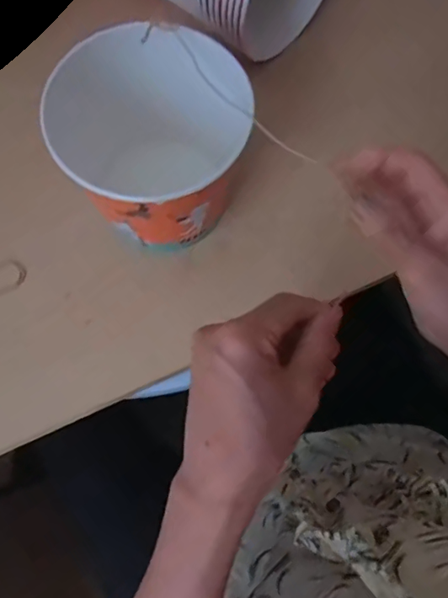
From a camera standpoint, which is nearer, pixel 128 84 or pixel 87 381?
pixel 128 84

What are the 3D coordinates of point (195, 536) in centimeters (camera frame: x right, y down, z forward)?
(-1.4, 12.1, 23.7)

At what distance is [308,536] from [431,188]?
0.23 m

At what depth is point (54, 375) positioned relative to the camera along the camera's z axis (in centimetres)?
44.3

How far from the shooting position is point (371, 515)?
29.9 centimetres

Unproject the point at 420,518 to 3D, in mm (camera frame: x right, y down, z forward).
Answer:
(109, 122, 260)

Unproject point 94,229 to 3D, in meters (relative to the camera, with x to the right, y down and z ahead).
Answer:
(-0.127, -0.068, 0.460)

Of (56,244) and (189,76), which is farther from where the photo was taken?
(56,244)

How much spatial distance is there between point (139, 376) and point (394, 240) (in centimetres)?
27.1

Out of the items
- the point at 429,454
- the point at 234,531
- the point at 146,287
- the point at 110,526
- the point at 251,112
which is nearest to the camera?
the point at 234,531

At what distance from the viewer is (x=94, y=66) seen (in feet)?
1.25

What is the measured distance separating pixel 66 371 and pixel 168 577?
24.8cm

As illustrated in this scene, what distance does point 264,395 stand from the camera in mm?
245

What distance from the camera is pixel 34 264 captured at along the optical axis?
1.511 feet

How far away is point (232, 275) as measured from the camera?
0.49m

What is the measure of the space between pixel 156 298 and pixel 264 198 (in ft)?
0.52

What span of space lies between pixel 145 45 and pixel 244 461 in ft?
1.11

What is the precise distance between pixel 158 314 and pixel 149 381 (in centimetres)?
6.5

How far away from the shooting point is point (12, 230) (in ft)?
1.53

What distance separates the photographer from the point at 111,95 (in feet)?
1.27

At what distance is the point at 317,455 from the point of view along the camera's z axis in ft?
1.49

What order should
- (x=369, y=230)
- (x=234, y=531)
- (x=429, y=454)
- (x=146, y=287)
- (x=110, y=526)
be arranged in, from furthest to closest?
(x=110, y=526)
(x=146, y=287)
(x=429, y=454)
(x=369, y=230)
(x=234, y=531)
